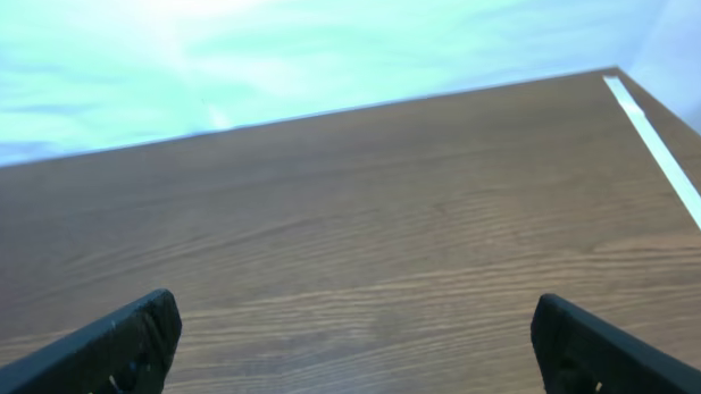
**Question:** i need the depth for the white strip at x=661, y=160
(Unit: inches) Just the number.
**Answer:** 21.2

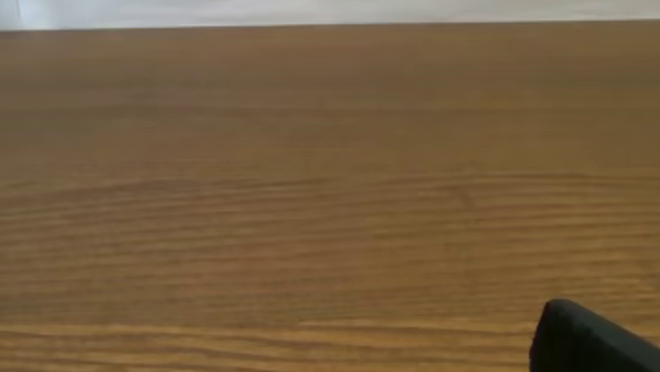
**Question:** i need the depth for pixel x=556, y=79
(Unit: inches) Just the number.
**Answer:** 21.4

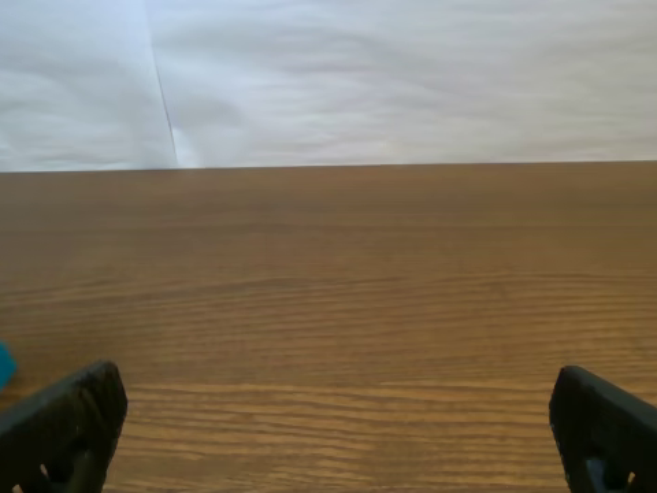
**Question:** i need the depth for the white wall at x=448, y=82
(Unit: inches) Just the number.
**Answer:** 22.2

